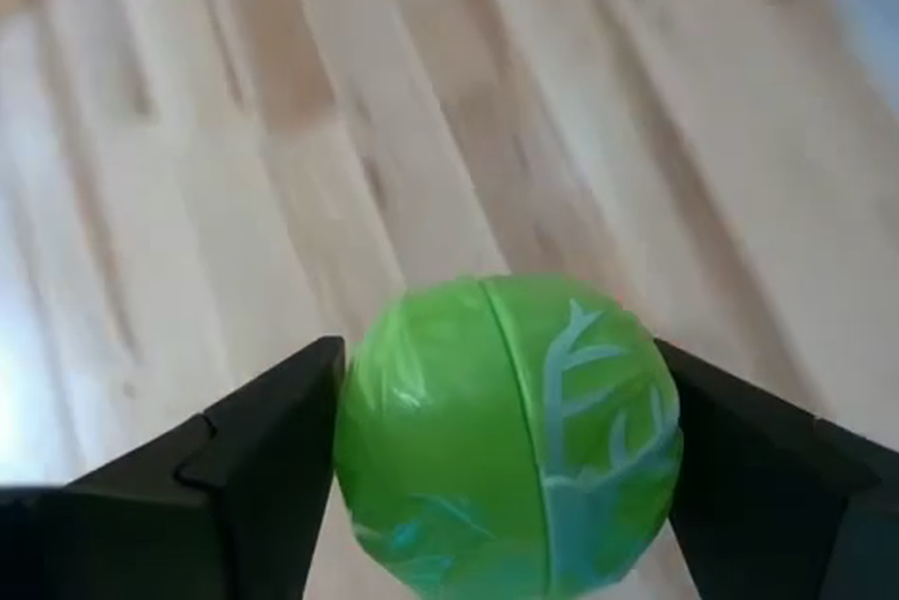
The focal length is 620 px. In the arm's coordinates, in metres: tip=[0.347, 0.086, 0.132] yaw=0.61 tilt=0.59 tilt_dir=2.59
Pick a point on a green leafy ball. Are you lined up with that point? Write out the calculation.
Green leafy ball: pixel (509, 437)
Spot straight below the gripper: (502, 370)
Offset right in the image ≈ 0.007 m
Offset up in the image ≈ -0.009 m
Image right, in the arm's axes = (cos(yaw), sin(yaw)) = (cos(0.61), sin(0.61)) = (0.820, 0.573)
Image up, in the arm's axes = (-sin(yaw), cos(yaw)) = (-0.573, 0.820)
Move = offset right × image right + offset up × image up = 0.007 × (0.820, 0.573) + (-0.009) × (-0.573, 0.820) = (0.011, -0.003) m
New position = tip + move = (0.347, 0.086) + (0.011, -0.003) = (0.358, 0.083) m
Distance to move = √(0.011² + (-0.003)²) = 0.011 m
Lined up (within 0.02 m)? 0.011 < 0.02, so yes
